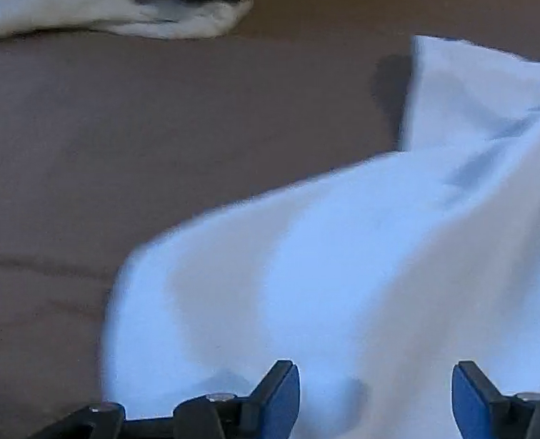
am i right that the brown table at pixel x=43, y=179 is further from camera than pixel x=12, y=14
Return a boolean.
False

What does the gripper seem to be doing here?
It seems to be handling or folding a piece of cloth.

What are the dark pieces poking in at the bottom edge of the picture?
The gripper's fingers

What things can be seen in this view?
A white cloth, a brown surface, black gripper fingers, and part of a pale object at the top edge.

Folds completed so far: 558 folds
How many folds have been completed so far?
558 folds have been completed so far.

